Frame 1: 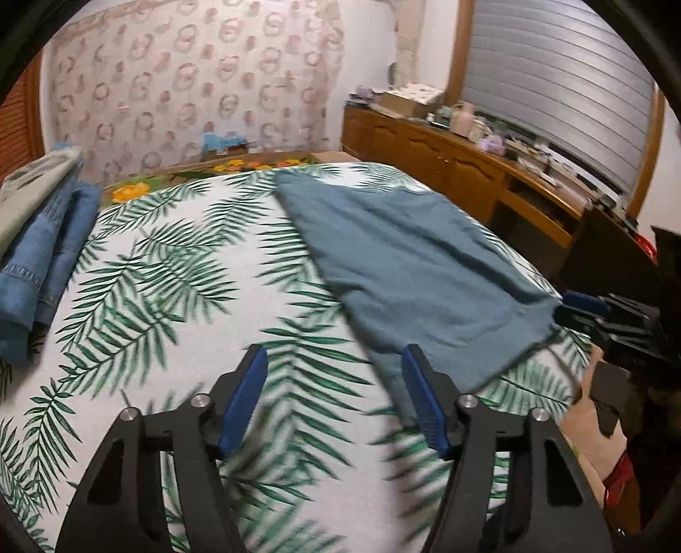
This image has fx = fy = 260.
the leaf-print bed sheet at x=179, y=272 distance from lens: 0.196 m
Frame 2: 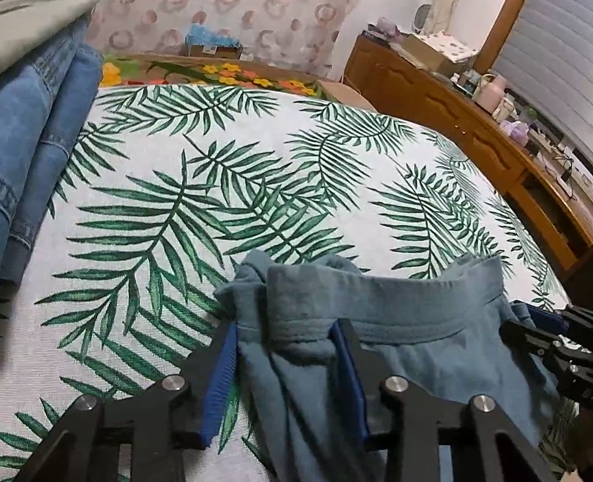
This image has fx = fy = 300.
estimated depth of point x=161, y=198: 0.160 m
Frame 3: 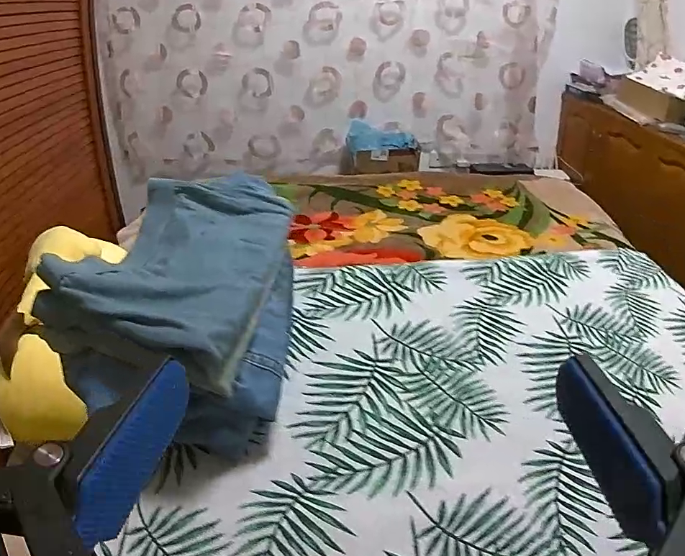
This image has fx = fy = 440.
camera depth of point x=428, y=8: 1.784 m
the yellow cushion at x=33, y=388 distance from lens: 0.445 m
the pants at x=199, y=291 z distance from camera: 0.301 m
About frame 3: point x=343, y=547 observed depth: 0.253 m
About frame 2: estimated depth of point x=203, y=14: 1.369 m
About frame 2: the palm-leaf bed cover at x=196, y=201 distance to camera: 0.167 m
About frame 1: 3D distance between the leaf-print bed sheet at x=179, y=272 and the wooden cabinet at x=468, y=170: 1.411 m
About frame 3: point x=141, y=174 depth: 2.142 m
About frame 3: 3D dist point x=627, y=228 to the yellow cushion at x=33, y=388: 2.083 m
